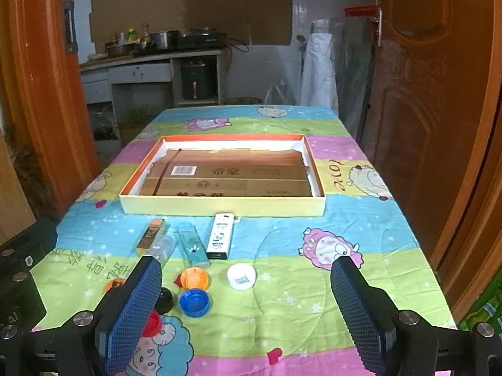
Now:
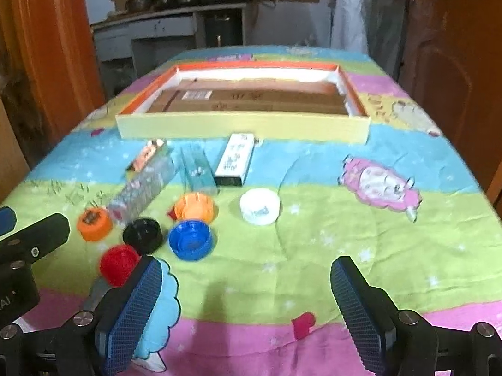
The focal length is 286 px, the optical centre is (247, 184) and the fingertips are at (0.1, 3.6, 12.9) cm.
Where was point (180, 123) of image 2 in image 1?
[174, 204]
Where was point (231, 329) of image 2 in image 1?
[228, 361]
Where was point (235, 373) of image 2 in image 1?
out of view
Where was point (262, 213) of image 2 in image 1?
[243, 281]
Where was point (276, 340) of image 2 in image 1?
[257, 366]
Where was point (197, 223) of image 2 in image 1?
[198, 290]
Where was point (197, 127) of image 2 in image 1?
[188, 207]
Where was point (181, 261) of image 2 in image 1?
[190, 318]
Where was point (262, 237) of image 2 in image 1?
[244, 299]
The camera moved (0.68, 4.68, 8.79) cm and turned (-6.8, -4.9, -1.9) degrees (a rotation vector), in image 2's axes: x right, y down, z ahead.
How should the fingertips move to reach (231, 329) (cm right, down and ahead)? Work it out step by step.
Match in image 1: (228, 361)
Lens distortion: too large to triangulate
Depth by eye ≈ 14.9 cm
Right of the camera ≈ -0.9 cm
Down from the camera ≈ 8.3 cm
Offset = (right, down, depth) − fingertips = (-0.9, 8.3, 14.9) − (0.1, 3.6, 12.9) = (-1.0, 4.7, 2.0) cm
Is that point where the fingertips would close? no
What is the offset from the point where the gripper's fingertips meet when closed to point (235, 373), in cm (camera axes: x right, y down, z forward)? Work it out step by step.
Match in image 1: out of view, so can't triangulate
Depth by eye ≈ 13.0 cm
Right of the camera ≈ -0.7 cm
Down from the camera ≈ 10.3 cm
Offset = (right, down, depth) − fingertips = (-0.7, 10.3, 13.0) − (0.1, 3.6, 12.9) = (-0.8, 6.7, 0.1) cm
Is that point where the fingertips would close? no
